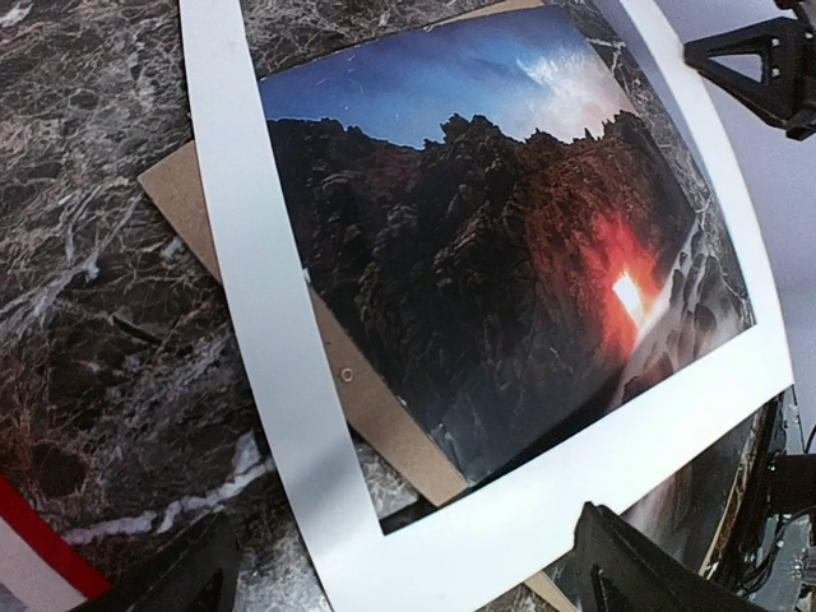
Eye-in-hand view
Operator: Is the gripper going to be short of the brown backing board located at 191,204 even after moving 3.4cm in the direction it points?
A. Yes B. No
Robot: A. Yes
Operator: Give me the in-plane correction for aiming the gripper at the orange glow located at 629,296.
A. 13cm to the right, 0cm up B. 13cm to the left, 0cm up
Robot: A. 13cm to the right, 0cm up
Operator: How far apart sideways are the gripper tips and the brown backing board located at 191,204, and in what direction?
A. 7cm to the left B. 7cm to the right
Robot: A. 7cm to the left
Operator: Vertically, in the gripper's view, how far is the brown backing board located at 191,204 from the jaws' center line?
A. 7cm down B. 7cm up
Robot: B. 7cm up
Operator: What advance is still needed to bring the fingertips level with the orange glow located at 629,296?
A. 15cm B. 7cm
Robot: A. 15cm
